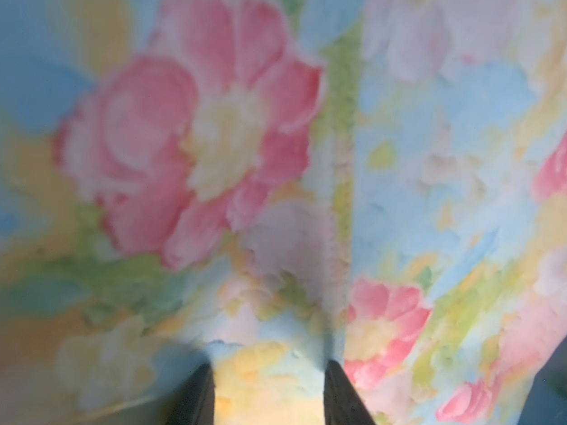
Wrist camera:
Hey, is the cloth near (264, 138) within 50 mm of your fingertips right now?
No

